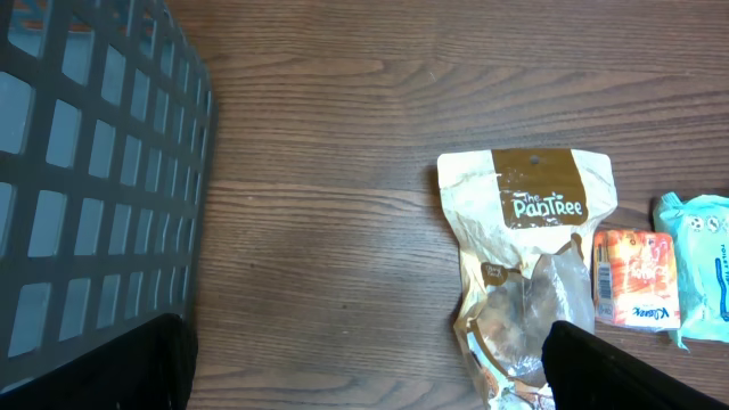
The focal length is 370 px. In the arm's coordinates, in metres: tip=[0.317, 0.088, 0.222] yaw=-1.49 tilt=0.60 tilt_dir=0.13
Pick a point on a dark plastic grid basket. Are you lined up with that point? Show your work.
Dark plastic grid basket: at (109, 107)
Where the gripper would land if lowered vertically: (372, 282)
Error right in the picture ≈ -0.124 m
Error up in the picture ≈ 0.091 m
Picture right, in the arm's axes = (cos(yaw), sin(yaw)) = (cos(-1.49), sin(-1.49)) = (0.081, -0.997)
Picture up, in the arm's axes = (-sin(yaw), cos(yaw)) = (0.997, 0.081)
Move = error right × picture right + error up × picture up = -0.124 × (0.081, -0.997) + 0.091 × (0.997, 0.081) = (0.081, 0.131) m
Goal = tip + move = (0.317, 0.088) + (0.081, 0.131) = (0.398, 0.219) m
Distance to move = √(0.081² + 0.131²) = 0.154 m
Lined up (within 0.02 m)? 0.154 ≥ 0.02, so no
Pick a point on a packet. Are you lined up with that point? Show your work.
Packet: at (695, 221)
Where the gripper would land if lowered vertically: (372, 282)
Error right in the picture ≈ 0.263 m
Error up in the picture ≈ 0.053 m
Picture right, in the arm's axes = (cos(yaw), sin(yaw)) = (cos(-1.49), sin(-1.49)) = (0.081, -0.997)
Picture up, in the arm's axes = (-sin(yaw), cos(yaw)) = (0.997, 0.081)
Move = error right × picture right + error up × picture up = 0.263 × (0.081, -0.997) + 0.053 × (0.997, 0.081) = (0.074, -0.258) m
Goal = tip + move = (0.317, 0.088) + (0.074, -0.258) = (0.391, -0.170) m
Distance to move = √(0.074² + (-0.258)²) = 0.268 m
Lined up (within 0.02 m)? 0.268 ≥ 0.02, so no
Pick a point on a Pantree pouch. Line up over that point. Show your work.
Pantree pouch: at (527, 198)
Where the gripper would land if lowered vertically: (372, 282)
Error right in the picture ≈ 0.119 m
Error up in the picture ≈ 0.068 m
Picture right, in the arm's axes = (cos(yaw), sin(yaw)) = (cos(-1.49), sin(-1.49)) = (0.081, -0.997)
Picture up, in the arm's axes = (-sin(yaw), cos(yaw)) = (0.997, 0.081)
Move = error right × picture right + error up × picture up = 0.119 × (0.081, -0.997) + 0.068 × (0.997, 0.081) = (0.077, -0.113) m
Goal = tip + move = (0.317, 0.088) + (0.077, -0.113) = (0.394, -0.025) m
Distance to move = √(0.077² + (-0.113)²) = 0.137 m
Already lined up (within 0.02 m)? 0.137 ≥ 0.02, so no
